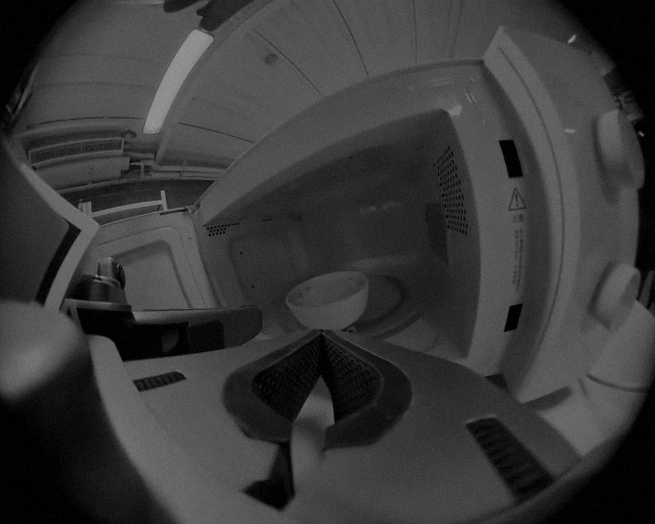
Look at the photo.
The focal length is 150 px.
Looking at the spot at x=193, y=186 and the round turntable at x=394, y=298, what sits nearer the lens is the round turntable at x=394, y=298.
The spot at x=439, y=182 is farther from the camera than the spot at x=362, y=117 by five centimetres.
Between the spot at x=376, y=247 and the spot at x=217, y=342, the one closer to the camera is the spot at x=217, y=342.
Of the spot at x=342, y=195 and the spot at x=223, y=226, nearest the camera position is the spot at x=223, y=226.
